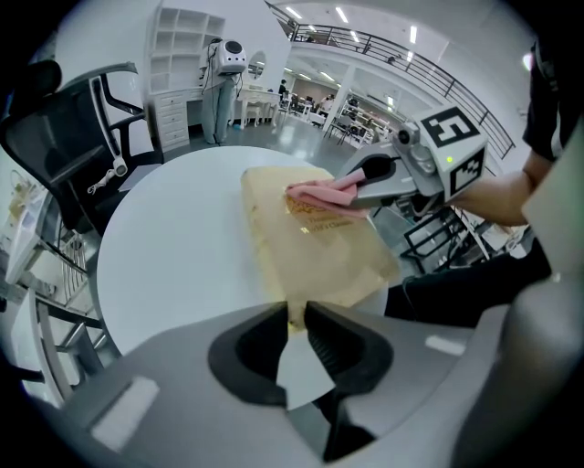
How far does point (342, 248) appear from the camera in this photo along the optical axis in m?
0.150

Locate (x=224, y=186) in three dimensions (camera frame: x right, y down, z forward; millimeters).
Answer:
(-130, -87, 228)

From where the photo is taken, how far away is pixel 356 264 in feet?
0.476

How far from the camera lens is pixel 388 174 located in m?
0.138

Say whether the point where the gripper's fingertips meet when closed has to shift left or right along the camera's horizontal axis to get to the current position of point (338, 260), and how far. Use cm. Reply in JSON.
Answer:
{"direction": "right", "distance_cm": 3.8}

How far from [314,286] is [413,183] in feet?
0.501

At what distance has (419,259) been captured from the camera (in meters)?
1.572

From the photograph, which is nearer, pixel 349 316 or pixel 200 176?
pixel 349 316

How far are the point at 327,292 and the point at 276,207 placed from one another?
0.346 ft

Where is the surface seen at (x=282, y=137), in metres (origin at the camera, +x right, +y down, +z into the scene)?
(-0.297, -2.139, 2.686)

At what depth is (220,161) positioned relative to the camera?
26.6 centimetres

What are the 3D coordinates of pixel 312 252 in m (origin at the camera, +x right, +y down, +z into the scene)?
(0.017, 0.020, 0.140)

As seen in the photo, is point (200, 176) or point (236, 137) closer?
point (200, 176)

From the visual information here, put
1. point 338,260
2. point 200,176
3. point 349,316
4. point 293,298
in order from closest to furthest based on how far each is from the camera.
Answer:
point 349,316 → point 293,298 → point 338,260 → point 200,176

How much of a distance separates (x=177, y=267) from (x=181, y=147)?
2.332 meters

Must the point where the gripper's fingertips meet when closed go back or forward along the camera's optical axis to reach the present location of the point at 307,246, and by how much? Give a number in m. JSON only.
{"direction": "forward", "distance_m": 0.032}

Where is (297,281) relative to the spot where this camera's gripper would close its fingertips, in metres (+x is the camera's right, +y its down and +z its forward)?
(-0.007, -0.009, 0.015)

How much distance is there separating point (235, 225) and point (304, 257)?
0.116 meters

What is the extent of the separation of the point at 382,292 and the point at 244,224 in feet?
0.855

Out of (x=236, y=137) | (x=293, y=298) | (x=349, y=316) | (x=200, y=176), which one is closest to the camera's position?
(x=349, y=316)

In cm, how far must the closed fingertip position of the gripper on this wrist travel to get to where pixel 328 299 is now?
2.9

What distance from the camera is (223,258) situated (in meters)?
0.159

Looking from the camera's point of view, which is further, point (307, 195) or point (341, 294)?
point (307, 195)

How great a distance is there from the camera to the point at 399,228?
1916mm

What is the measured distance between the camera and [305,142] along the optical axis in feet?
9.368

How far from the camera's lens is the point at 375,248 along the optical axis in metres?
0.162

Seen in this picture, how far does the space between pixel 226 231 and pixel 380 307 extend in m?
0.272
